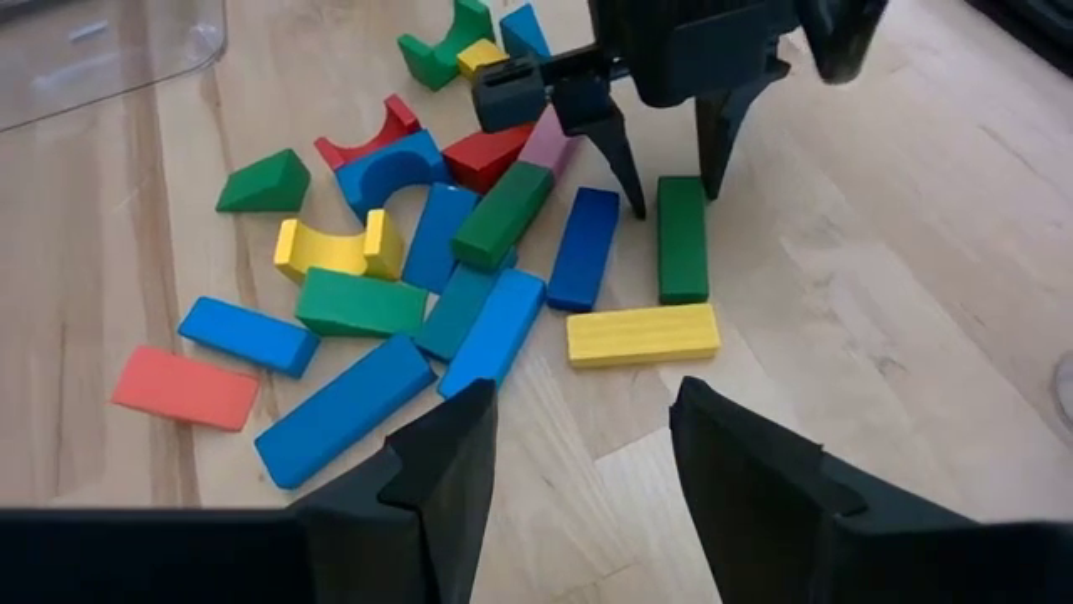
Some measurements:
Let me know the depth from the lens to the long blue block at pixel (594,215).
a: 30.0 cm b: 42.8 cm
a
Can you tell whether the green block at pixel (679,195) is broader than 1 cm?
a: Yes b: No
a
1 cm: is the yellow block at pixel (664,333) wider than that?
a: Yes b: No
a
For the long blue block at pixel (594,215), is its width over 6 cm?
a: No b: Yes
a
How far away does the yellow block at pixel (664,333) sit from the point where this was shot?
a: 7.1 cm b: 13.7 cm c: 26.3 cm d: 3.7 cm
c
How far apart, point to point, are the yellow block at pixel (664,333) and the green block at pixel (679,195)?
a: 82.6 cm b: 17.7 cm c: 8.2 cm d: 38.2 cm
c
